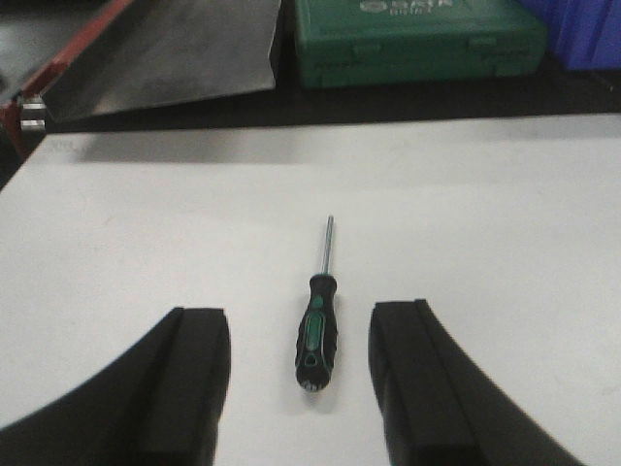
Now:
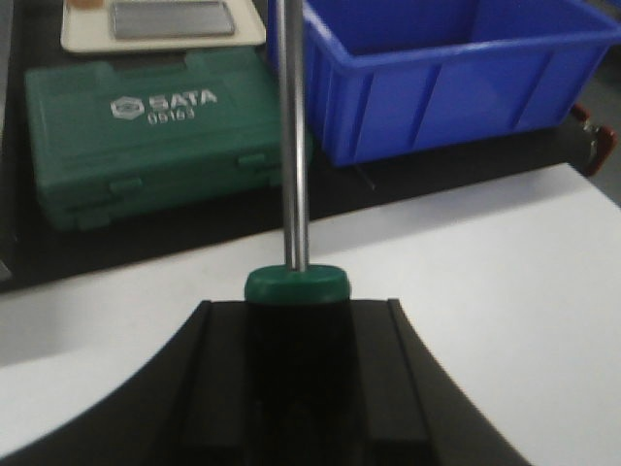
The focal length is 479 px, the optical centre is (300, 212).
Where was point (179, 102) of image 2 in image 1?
[417, 4]
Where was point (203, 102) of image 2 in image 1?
[439, 5]
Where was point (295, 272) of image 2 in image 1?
on the gripper
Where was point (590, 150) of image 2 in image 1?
out of view
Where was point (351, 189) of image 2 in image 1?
[582, 94]
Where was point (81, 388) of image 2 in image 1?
[308, 189]
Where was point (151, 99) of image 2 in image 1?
[394, 2]
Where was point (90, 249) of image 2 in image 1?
[326, 107]
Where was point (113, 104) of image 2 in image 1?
[361, 4]
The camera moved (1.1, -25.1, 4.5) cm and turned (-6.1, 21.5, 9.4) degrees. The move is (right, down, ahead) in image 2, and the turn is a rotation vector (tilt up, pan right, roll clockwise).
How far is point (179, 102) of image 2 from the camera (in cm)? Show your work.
Same point in image 1: (417, 4)
Lens distortion: small
Without the rotation = (417, 4) rotated by (6.1, -21.5, -9.4) degrees = (195, -61)
Disparity in y = -61 - 102 = -163 px
Pixels from centre = -61 - 212 = -273 px
Depth = (focal length · move down - pixels from centre · move ahead) / disparity = (479 · (-25.1) - (-273) · 4.5) / (-163) = (-12022.9 - (-1228.5)) / (-163) = -10794.4 / (-163) = 66.2 cm
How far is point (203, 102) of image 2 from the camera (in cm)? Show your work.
Same point in image 1: (439, 5)
Lens distortion: small
Without the rotation = (439, 5) rotated by (6.1, -21.5, -9.4) degrees = (218, -59)
Disparity in y = -59 - 102 = -161 px
Pixels from centre = -59 - 212 = -271 px
Depth = (focal length · move down - pixels from centre · move ahead) / disparity = (479 · (-25.1) - (-271) · 4.5) / (-161) = (-12022.9 - (-1219.5)) / (-161) = -10803.4 / (-161) = 67.1 cm
